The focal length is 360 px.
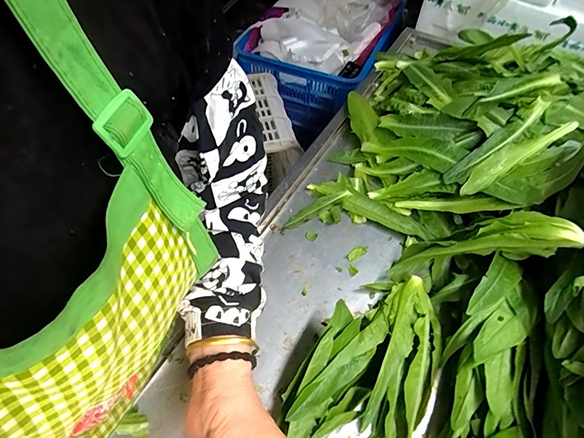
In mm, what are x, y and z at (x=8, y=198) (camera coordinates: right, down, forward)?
(-128, -9, 161)

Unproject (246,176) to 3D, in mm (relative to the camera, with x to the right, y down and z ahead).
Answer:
(-45, -41, 359)

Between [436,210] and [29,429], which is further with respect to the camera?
[436,210]

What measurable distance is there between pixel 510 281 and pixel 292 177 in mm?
313

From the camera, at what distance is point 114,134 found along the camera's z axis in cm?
17.0

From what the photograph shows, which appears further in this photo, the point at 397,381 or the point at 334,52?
the point at 334,52

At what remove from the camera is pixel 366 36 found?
1.246 metres

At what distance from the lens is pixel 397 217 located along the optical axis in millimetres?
526

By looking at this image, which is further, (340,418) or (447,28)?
(447,28)

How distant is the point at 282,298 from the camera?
0.464m

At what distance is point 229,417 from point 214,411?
0.013 metres

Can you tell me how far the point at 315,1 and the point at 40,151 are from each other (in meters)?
1.433

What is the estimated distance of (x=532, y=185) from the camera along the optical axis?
0.462m

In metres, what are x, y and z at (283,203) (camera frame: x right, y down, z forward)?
(-0.013, -0.023, 0.545)

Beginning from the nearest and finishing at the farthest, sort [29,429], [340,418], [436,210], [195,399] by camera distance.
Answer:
[29,429]
[195,399]
[340,418]
[436,210]

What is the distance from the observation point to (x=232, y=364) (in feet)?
0.960

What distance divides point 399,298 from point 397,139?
0.253 metres

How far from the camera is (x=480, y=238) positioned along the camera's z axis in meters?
0.408

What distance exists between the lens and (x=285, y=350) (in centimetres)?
42.8

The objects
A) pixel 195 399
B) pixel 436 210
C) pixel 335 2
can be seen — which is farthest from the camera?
pixel 335 2

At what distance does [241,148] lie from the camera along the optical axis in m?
0.338

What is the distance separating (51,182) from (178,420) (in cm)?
31.4

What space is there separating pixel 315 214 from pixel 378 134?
0.555 ft
